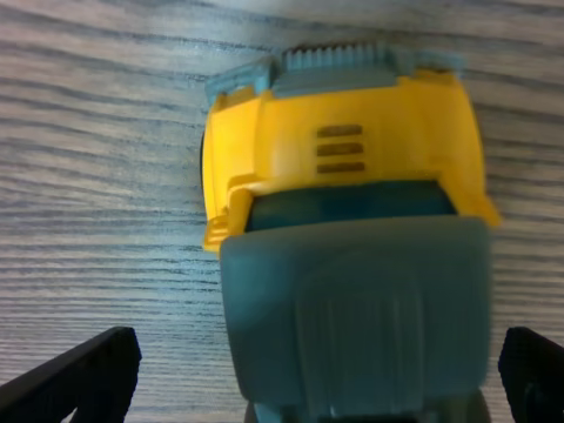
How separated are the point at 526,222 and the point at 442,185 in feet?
0.241

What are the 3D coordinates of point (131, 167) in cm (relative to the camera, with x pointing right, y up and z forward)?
(-4.5, 1.3, 11.9)

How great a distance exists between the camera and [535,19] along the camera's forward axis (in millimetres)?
91

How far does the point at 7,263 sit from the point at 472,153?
0.150 metres

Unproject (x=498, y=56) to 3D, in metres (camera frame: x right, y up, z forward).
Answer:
(0.058, 0.041, 0.096)

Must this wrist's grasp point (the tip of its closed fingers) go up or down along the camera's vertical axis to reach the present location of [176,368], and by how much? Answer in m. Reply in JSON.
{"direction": "down", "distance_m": 0.028}

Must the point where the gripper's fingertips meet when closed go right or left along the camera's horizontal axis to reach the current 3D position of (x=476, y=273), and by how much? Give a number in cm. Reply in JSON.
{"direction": "right", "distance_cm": 1.9}

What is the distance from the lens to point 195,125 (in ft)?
0.366

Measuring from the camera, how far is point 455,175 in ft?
0.208

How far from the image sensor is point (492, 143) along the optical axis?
0.106 meters

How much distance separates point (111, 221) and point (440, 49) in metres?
0.111

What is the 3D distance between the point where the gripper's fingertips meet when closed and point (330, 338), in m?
0.044

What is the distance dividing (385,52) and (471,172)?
0.154 feet

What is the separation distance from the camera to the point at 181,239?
129 millimetres

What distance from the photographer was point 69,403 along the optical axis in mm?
75

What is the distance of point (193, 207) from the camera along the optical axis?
12.3 centimetres

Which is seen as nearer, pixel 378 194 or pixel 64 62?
pixel 378 194

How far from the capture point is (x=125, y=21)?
10.1cm

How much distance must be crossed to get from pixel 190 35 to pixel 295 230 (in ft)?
0.239

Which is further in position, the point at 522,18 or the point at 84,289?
the point at 84,289

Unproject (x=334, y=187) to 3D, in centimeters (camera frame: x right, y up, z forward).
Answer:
(0.9, 0.4, 6.6)

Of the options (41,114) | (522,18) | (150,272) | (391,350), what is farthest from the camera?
(150,272)

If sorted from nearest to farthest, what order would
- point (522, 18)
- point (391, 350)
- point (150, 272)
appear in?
point (391, 350) < point (522, 18) < point (150, 272)

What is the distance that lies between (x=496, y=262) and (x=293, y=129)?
95 mm

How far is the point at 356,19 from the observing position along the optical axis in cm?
9.6

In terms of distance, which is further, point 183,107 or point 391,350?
point 183,107

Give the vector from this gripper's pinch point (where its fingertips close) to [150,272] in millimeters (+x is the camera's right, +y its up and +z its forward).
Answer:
(-53, 14, 41)
